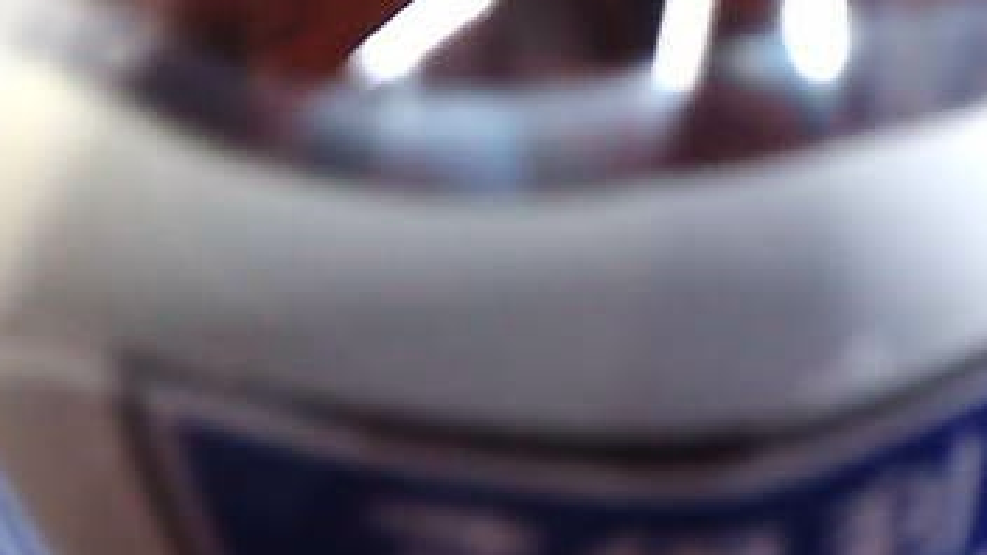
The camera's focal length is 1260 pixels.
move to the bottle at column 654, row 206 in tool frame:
Left by 0.003 meters; up by 0.029 meters; back by 0.001 meters
